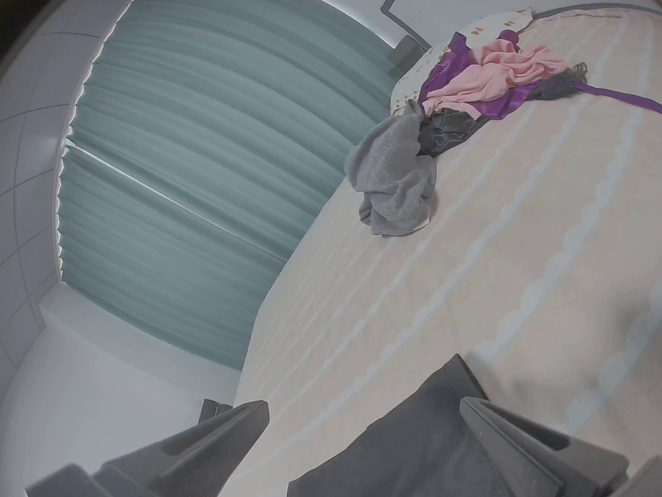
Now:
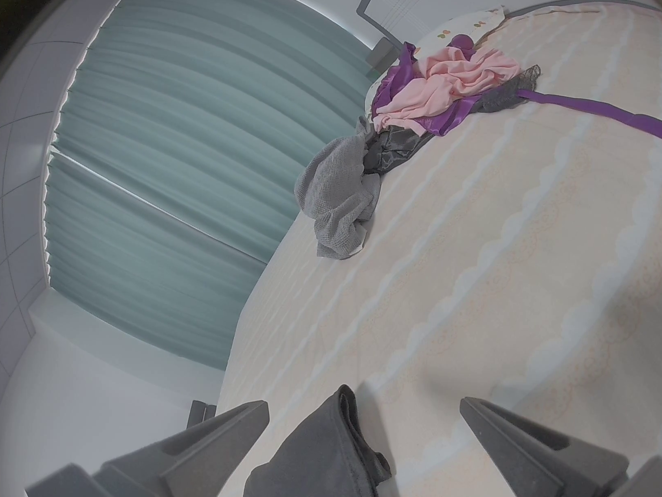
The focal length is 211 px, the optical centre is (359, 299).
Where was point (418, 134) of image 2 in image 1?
[474, 117]
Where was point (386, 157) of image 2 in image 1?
[440, 139]
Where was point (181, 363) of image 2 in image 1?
[194, 361]
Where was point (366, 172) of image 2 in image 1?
[420, 152]
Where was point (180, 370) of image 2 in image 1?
[193, 368]
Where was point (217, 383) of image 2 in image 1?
[233, 381]
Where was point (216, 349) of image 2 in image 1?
[230, 348]
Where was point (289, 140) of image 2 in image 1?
[312, 136]
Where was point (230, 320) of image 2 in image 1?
[246, 318]
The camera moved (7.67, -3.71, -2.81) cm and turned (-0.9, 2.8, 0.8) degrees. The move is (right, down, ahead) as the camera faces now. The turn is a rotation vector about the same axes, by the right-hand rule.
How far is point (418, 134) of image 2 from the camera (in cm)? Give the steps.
Match in image 1: (474, 117)
Lens distortion: too large to triangulate
Estimated depth: about 28.9 cm
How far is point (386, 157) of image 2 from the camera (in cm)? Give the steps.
Match in image 1: (440, 139)
Lens distortion: too large to triangulate
Estimated depth: about 33.8 cm
